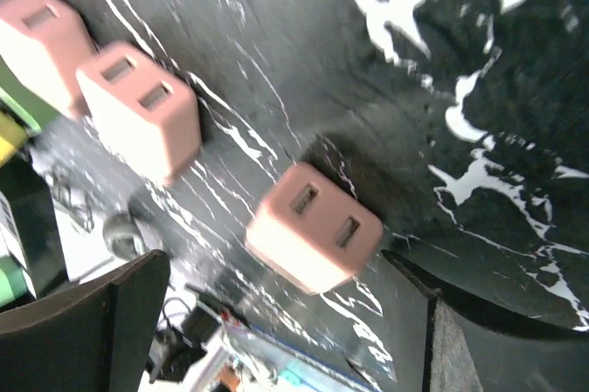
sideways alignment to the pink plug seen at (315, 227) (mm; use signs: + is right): 16
